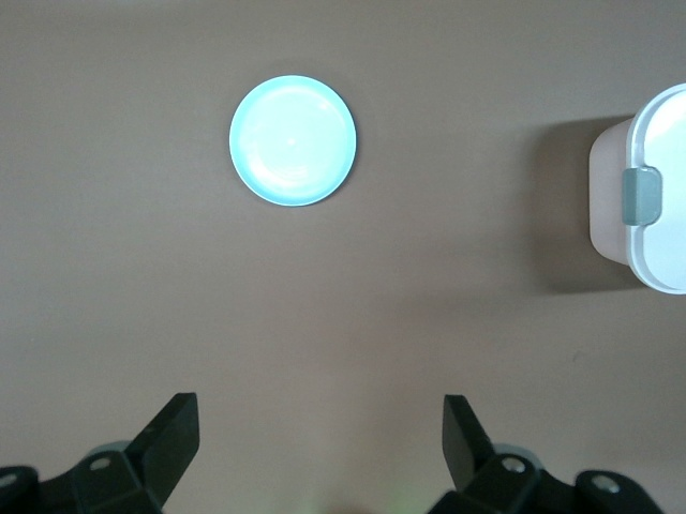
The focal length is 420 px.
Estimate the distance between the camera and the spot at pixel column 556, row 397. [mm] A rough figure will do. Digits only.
664
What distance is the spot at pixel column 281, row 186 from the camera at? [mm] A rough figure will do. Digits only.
626
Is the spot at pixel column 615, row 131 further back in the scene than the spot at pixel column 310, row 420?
No
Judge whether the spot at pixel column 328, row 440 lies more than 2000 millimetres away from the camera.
No
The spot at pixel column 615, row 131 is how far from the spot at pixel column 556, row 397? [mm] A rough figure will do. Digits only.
410
